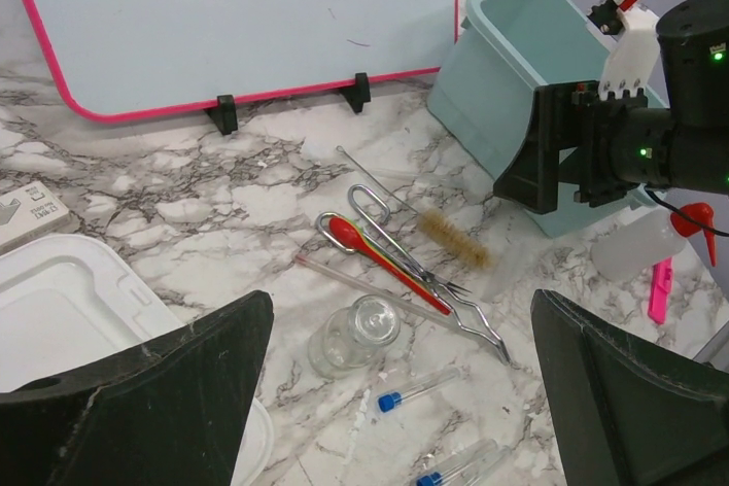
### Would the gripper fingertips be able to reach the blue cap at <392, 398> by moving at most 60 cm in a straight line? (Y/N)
Y

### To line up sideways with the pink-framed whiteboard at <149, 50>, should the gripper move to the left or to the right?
left

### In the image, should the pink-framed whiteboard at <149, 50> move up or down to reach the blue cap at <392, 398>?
down

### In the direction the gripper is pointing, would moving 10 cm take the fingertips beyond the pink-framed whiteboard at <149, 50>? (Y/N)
N

